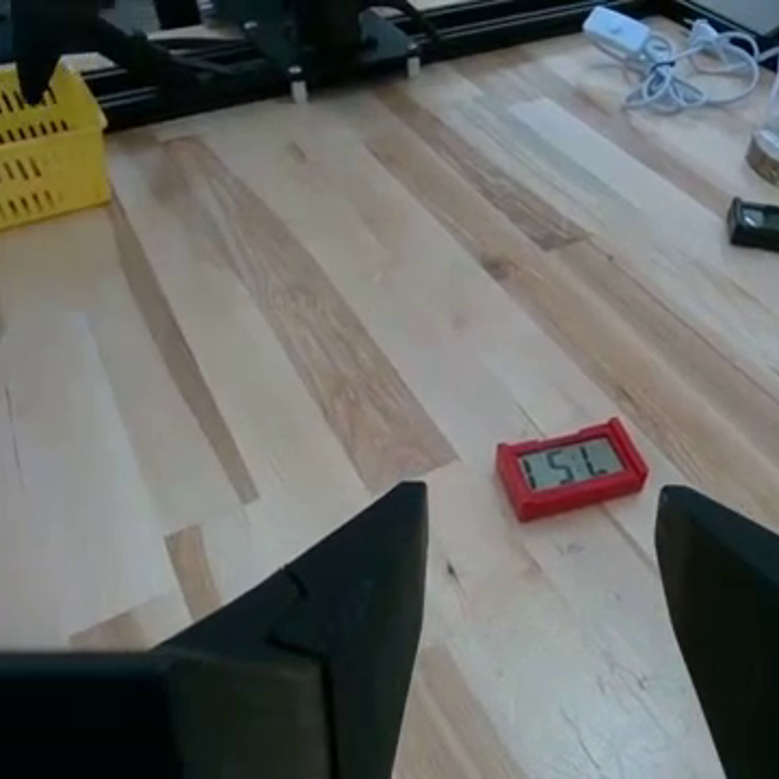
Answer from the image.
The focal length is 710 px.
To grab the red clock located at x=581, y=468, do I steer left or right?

Right.

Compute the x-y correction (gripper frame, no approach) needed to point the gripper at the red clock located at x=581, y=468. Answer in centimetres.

3.4cm to the right; 8.8cm down.

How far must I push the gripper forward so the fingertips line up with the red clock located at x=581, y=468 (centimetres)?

19.0cm.

